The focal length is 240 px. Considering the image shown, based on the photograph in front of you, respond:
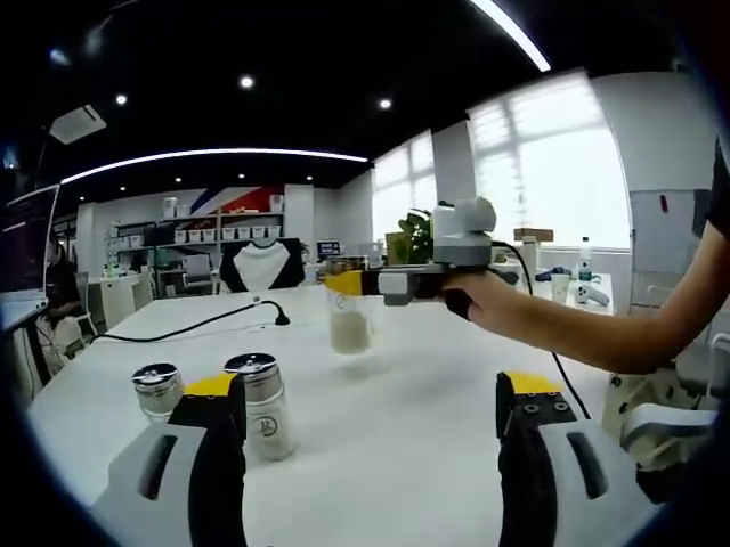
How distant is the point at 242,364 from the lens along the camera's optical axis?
0.493ft

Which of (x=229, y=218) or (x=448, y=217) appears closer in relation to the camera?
(x=448, y=217)

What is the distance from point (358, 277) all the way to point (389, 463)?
184 mm

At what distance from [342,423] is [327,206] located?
5645 mm

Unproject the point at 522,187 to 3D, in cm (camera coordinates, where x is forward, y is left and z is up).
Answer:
(198.1, -152.1, 85.9)

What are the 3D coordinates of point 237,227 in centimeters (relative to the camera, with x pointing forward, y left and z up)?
(441.4, 283.5, 94.0)

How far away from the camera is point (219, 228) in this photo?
408.5 cm

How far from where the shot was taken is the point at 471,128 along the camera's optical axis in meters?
2.374

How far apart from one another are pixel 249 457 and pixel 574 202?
98.76 inches

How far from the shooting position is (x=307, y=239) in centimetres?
511.5

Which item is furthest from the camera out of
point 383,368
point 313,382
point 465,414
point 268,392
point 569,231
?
point 569,231

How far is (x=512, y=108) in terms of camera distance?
6.040 feet

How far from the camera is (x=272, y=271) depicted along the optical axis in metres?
1.160

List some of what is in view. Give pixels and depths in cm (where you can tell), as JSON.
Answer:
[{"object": "white table", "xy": [434, 386], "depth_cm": 26.8}, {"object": "black cable", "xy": [205, 324]}]

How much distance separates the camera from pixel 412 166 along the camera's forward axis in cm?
340.9

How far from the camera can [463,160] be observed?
8.335 ft

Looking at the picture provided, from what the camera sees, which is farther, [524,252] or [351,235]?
[351,235]

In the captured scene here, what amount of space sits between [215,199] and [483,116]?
523.4 centimetres
